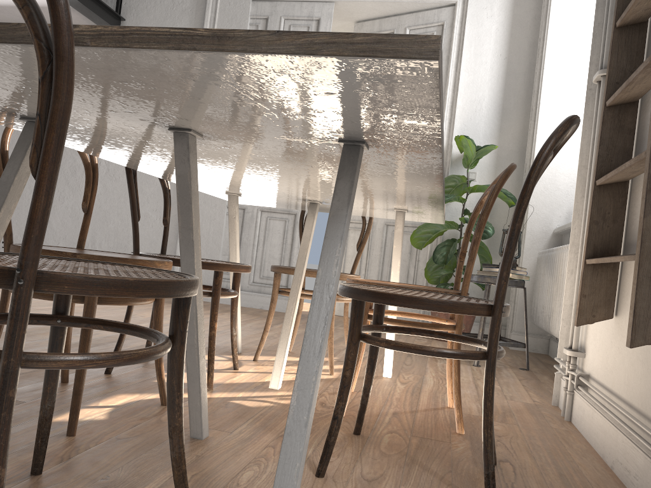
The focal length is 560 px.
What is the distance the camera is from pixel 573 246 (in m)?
2.43

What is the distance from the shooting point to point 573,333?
223cm

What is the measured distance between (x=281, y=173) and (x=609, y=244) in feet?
3.54

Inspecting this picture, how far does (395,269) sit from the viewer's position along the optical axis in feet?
7.94

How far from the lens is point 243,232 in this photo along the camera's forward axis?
16.9ft

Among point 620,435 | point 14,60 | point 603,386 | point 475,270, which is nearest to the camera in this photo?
point 14,60

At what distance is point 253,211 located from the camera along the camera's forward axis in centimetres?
514

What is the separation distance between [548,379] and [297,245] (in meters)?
2.56

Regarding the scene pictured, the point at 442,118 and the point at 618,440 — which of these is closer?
the point at 442,118

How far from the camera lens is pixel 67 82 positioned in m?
0.67

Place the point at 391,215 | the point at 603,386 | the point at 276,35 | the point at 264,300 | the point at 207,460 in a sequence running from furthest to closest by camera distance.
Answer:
the point at 264,300
the point at 391,215
the point at 603,386
the point at 207,460
the point at 276,35

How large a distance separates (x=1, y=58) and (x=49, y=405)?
66 cm

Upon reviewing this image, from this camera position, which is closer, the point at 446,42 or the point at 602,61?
the point at 602,61

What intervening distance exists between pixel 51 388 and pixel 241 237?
4.05 meters

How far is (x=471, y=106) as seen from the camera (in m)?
4.75

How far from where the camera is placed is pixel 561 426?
2066 mm

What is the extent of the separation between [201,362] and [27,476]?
1.44ft

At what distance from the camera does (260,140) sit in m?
1.23

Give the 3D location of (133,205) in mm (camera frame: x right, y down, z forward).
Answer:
(-703, -158, 2062)

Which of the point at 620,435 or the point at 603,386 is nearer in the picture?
the point at 620,435

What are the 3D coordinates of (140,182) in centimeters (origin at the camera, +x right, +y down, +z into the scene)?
(-176, -64, 537)

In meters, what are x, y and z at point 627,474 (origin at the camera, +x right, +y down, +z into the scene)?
(0.80, 0.60, 1.50)

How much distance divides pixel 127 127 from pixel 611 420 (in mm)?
1585
